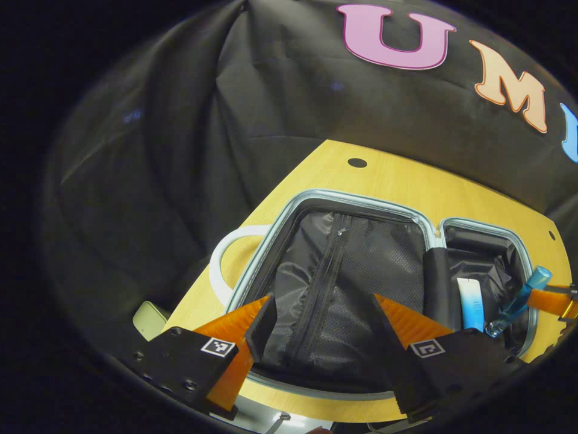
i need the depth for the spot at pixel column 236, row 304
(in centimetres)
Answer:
17.6 cm
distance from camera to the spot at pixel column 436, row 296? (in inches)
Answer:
6.1 in
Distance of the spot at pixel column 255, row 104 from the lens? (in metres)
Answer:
0.543 m
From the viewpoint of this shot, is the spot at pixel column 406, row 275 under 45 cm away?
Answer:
Yes
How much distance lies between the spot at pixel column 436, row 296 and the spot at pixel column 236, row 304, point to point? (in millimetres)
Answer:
223 mm
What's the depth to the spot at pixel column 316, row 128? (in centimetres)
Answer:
56.3 cm
